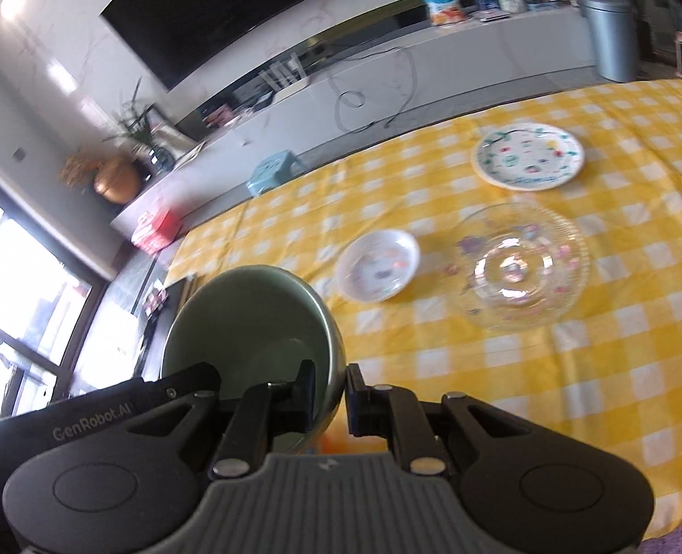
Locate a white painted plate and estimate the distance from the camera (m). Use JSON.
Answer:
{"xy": [528, 155], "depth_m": 0.350}

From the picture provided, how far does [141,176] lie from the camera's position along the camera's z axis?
1924mm

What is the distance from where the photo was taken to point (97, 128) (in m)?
1.606

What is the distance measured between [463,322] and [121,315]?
2054 millimetres

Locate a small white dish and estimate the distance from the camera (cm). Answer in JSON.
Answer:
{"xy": [378, 263], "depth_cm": 36.7}

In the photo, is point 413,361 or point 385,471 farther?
point 413,361

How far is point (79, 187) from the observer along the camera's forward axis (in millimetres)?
1711

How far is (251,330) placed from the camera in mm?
160

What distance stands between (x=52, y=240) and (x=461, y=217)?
8.593 feet

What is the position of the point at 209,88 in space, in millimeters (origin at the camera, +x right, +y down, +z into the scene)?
(-705, -1039, 1523)

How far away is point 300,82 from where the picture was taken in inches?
54.76

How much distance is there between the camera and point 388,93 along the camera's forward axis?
51.80 inches

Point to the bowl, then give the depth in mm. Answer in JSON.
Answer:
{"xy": [251, 321], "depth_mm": 158}

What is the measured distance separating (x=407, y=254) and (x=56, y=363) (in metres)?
2.449

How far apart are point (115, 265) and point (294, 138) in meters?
1.698

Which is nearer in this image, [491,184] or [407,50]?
[491,184]

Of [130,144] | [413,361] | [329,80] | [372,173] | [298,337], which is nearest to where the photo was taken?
[298,337]

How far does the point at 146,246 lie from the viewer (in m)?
1.819

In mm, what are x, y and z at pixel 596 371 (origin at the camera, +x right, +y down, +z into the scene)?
(199, 70, 196)

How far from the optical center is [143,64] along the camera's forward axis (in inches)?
49.96

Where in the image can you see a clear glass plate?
(520, 265)
